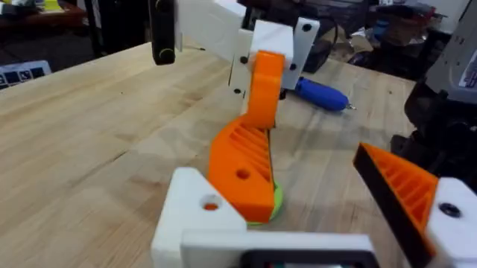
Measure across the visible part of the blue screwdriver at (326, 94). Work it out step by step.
Physical size: about 4.5 cm
Opposite edges: (321, 106), (330, 87)
Size in pixels = sqrt((330 - 321)^2 + (106 - 87)^2) = 21 px
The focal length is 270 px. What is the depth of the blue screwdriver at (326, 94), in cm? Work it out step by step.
Distance = focal length * physical size / size in pixels = 270 * 4.5 / 21 = 57.9 cm
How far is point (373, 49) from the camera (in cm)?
161.3
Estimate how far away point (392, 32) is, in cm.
174.6
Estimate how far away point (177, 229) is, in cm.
9.4
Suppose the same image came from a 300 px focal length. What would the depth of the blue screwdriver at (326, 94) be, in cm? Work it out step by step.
Distance = focal length * physical size / size in pixels = 300 * 4.5 / 21 = 64.3 cm
